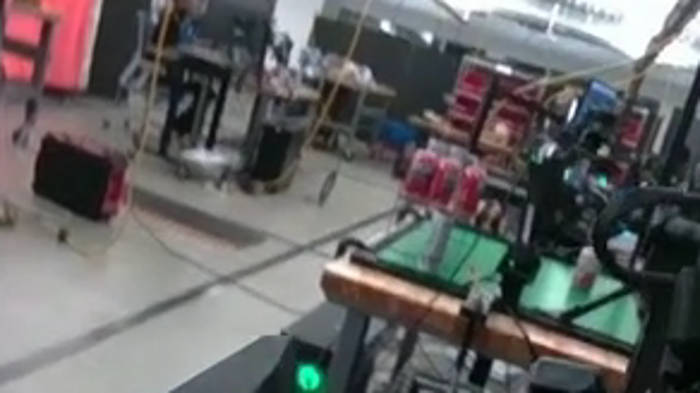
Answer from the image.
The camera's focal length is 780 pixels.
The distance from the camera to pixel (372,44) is 18.3 feet.
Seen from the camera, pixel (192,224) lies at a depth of 15.4 feet.
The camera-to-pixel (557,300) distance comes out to 6.1 feet.
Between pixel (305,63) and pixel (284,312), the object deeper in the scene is pixel (305,63).
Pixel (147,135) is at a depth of 19.0 feet.
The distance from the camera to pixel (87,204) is 14.2 feet.
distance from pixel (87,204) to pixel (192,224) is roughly 2.0 feet
